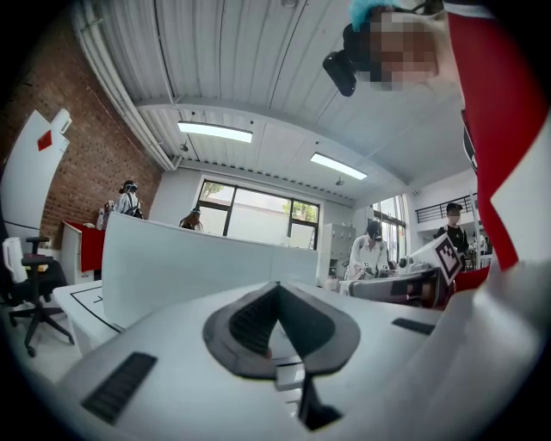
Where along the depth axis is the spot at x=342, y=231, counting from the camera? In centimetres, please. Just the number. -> 324.1
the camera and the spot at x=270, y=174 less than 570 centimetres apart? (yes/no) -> yes
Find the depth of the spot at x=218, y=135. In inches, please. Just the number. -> 63.8
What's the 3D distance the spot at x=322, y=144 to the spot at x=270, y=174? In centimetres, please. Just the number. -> 154.2
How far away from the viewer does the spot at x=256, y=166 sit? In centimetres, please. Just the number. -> 295.8
